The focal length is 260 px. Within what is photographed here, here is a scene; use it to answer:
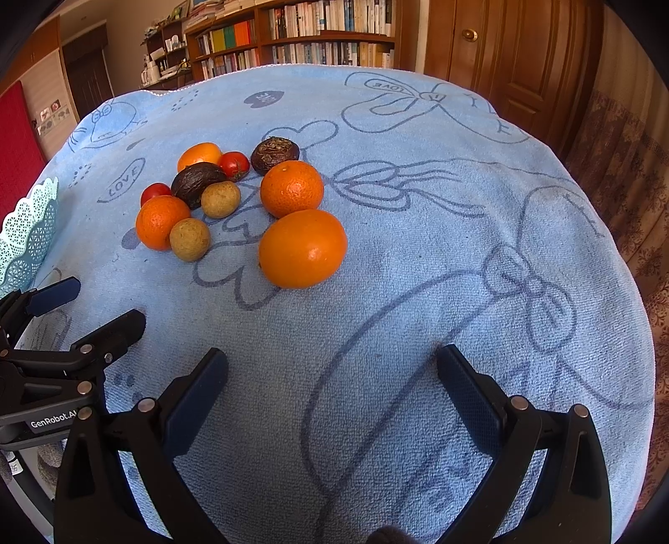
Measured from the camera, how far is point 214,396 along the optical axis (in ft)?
0.30

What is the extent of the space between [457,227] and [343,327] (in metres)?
0.10

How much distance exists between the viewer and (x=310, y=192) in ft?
0.48

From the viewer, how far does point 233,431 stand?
9.1 centimetres

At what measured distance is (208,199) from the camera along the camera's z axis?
14.9 centimetres

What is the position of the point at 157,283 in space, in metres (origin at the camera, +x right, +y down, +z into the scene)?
(-0.110, 0.005, 0.136)

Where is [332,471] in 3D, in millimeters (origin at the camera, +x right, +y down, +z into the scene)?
(0, 79, 82)

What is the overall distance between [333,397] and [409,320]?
51 millimetres

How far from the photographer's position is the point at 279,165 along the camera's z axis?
0.15 meters

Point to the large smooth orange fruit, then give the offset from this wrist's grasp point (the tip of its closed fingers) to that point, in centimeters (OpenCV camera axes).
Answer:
(302, 248), offset (-1.4, -4.8, -1.8)

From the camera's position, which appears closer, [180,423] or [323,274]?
[180,423]

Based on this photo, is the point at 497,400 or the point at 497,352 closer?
the point at 497,400

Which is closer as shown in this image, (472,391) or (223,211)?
(472,391)

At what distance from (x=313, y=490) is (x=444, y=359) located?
7.9 centimetres

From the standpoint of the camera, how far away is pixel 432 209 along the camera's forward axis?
0.16 metres

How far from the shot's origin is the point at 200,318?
0.404ft

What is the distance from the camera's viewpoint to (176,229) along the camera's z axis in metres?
0.13

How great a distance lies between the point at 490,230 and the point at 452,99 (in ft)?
0.94
